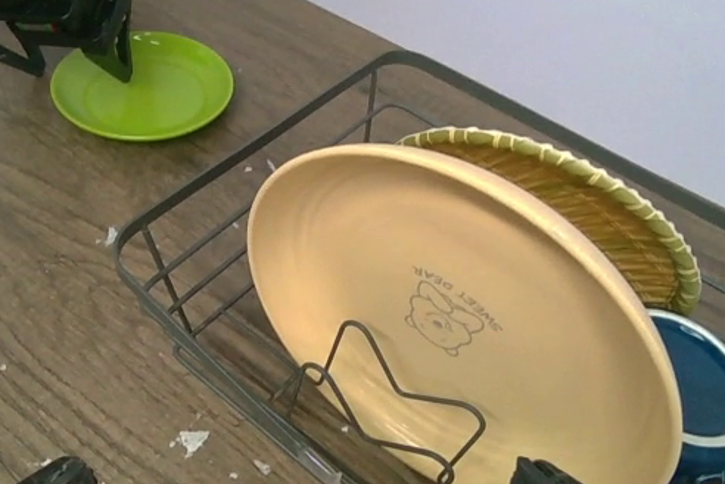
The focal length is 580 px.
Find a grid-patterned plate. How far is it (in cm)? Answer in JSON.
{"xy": [593, 198], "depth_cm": 25.2}
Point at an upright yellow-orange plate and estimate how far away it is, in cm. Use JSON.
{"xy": [460, 316], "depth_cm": 25.0}
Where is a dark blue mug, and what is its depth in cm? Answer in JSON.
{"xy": [711, 391], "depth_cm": 25.5}
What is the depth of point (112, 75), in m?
0.470
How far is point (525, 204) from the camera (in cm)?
16.9
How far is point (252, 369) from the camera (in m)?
0.355
